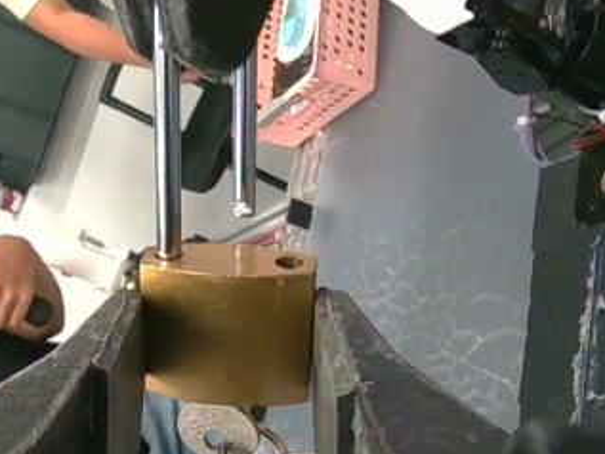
From the viewpoint of this photo, the spot at pixel (409, 374) is 10.1 centimeters away.
Looking through the camera, the spot at pixel (107, 264) is about 116.3 centimeters away.
Relative to the camera, the spot at pixel (350, 412) sits at a depth of 9.7 centimeters.
The Euclidean distance from the spot at pixel (86, 248) to the spot at pixel (121, 357) measures 108.4 centimeters.
In the real scene, the spot at pixel (409, 374) and the spot at pixel (107, 264) are separated by 110.2 centimeters, point to point.
The straight-line distance between the spot at pixel (350, 412) and the spot at pixel (438, 144) is 67.0 centimeters.
